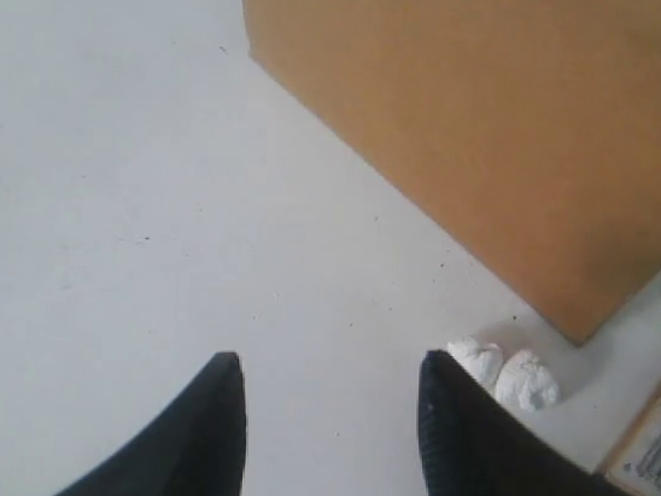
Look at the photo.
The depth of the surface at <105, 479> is 0.074 m.
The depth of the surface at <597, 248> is 0.183 m.
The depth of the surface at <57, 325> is 0.240 m.
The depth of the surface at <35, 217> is 0.266 m.
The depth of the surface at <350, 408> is 0.220 m.
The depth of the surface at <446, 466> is 0.097 m.
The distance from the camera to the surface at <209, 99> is 0.297 m.
